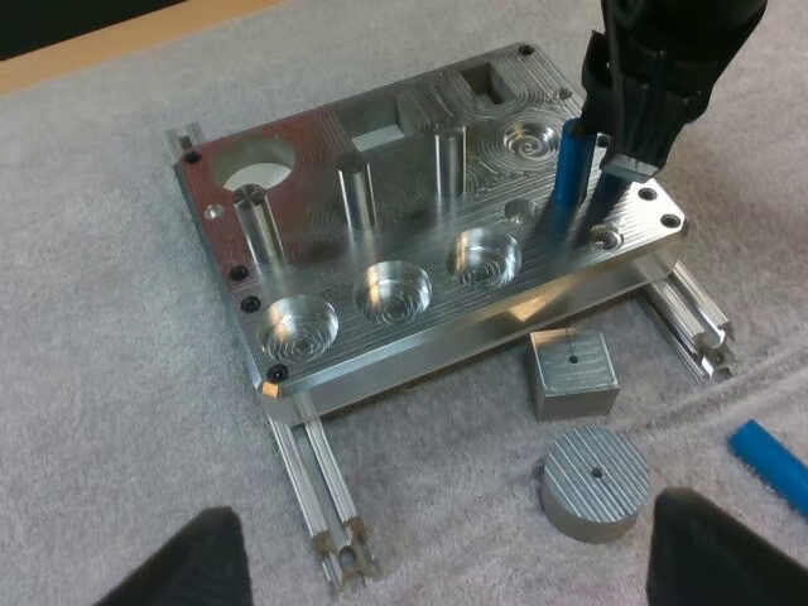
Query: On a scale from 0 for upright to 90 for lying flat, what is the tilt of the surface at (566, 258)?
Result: 89 deg.
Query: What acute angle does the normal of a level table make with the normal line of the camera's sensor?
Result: 35 deg.
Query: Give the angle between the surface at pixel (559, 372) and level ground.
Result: 2 deg.
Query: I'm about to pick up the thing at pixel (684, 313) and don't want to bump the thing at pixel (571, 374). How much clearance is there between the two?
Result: 0.05 m.
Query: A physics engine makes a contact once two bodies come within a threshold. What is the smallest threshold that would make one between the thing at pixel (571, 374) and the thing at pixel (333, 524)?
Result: 0.11 m.
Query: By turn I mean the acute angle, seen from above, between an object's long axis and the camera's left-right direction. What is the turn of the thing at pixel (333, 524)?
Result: 67 deg.
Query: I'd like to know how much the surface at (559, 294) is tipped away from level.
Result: 85 deg.
